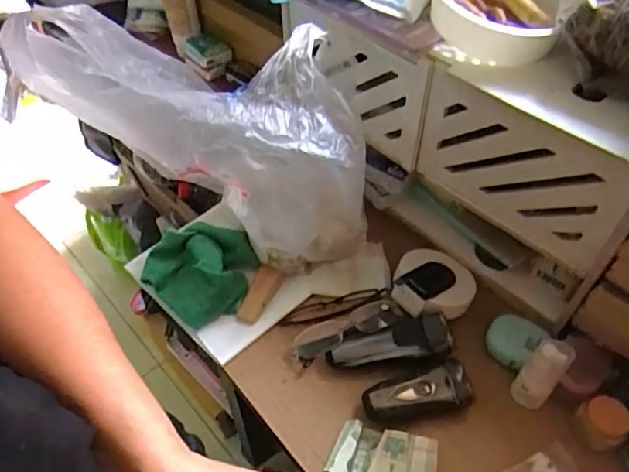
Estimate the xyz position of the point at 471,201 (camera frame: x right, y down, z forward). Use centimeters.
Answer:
(18.1, -4.0, 60.4)

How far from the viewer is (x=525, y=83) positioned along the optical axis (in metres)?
0.51

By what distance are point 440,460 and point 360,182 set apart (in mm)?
308

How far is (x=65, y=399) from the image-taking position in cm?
31.0

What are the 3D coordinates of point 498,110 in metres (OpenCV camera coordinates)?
(0.176, -0.120, 0.503)

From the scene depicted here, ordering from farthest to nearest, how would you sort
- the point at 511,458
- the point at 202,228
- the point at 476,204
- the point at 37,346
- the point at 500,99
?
the point at 202,228, the point at 476,204, the point at 511,458, the point at 500,99, the point at 37,346

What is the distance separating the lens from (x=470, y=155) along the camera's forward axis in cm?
56.6

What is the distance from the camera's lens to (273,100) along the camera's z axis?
1.756 ft

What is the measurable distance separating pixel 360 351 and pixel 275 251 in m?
0.16

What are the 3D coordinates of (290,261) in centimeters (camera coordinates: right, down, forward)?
(-3.0, 3.3, 66.1)

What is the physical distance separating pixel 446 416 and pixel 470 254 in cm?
21.3

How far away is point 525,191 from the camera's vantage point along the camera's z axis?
1.761ft

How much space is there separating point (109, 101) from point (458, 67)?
355 millimetres

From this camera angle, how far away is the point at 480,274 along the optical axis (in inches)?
25.77

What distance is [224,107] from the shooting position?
0.53 meters

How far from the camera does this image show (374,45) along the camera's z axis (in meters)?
0.58

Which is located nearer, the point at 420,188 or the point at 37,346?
the point at 37,346

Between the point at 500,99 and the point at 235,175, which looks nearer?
the point at 500,99

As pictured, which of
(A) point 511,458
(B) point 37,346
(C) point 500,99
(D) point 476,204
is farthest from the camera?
(D) point 476,204

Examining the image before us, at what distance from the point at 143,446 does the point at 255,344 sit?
32.1 centimetres

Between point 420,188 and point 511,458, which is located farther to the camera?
point 420,188

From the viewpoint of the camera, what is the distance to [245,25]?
2.730ft

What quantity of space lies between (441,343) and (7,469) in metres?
0.47
